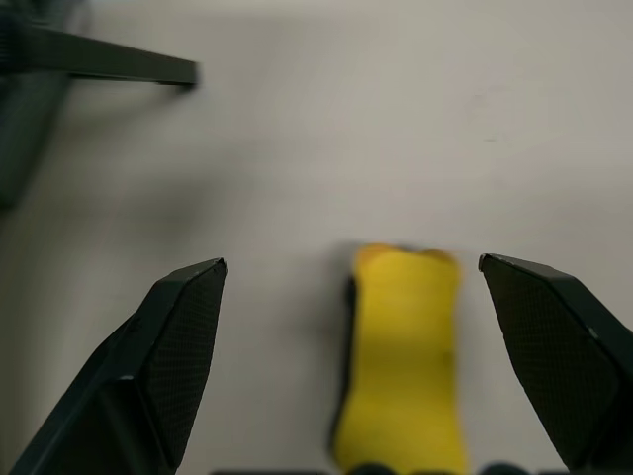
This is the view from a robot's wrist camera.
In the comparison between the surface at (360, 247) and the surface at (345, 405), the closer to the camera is the surface at (345, 405).
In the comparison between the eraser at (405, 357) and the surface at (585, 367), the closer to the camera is the surface at (585, 367).
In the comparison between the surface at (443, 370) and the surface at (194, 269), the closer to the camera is the surface at (194, 269).
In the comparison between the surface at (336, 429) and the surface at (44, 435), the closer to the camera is the surface at (44, 435).
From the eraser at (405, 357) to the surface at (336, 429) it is 0.032 metres.
